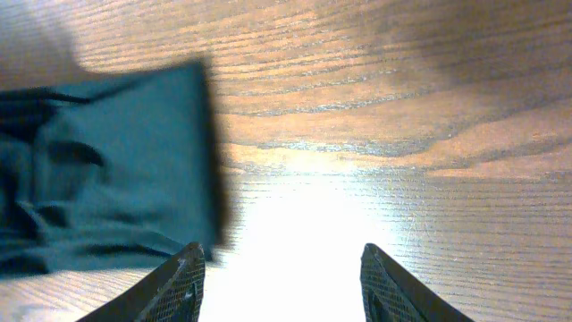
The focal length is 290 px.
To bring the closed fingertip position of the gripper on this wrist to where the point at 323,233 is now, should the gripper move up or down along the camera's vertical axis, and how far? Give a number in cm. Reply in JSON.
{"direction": "down", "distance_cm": 2.2}

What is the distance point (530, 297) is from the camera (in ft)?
0.59

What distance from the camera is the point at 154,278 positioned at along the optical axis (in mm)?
68

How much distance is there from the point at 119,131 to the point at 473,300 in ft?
1.09

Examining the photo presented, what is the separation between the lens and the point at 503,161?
0.585 feet

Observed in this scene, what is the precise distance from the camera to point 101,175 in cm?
30.0

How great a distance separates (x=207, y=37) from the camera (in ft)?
0.81

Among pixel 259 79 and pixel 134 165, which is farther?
pixel 134 165

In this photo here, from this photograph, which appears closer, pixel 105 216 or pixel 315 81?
pixel 315 81

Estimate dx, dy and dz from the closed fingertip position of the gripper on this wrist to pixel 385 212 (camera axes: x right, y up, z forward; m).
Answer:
(0.074, -0.003, 0.113)

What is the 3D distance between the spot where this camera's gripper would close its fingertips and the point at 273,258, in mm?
158

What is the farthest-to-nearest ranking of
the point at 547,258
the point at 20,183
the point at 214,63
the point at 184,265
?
the point at 20,183
the point at 214,63
the point at 547,258
the point at 184,265

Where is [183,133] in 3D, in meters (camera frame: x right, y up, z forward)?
(-0.091, 0.024, 0.264)

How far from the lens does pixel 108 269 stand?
1.065 ft

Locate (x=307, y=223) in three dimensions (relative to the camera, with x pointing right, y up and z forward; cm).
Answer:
(2.0, -5.0, 23.1)

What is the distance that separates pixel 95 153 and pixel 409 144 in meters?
0.30

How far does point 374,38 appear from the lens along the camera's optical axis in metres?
0.20

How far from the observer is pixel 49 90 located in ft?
1.07

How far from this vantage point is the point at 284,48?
223mm

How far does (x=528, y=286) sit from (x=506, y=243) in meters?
0.03

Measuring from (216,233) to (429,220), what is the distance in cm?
17.6

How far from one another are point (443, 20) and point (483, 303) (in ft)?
0.61

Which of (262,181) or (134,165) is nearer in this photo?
(262,181)

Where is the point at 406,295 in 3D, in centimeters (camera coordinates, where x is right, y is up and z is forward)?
(2.7, -3.0, 6.3)

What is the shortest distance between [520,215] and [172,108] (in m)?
0.28

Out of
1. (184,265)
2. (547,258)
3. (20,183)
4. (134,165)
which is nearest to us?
(184,265)

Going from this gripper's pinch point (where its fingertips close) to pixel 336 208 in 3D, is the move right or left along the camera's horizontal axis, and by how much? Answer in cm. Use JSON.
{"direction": "right", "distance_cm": 4.1}
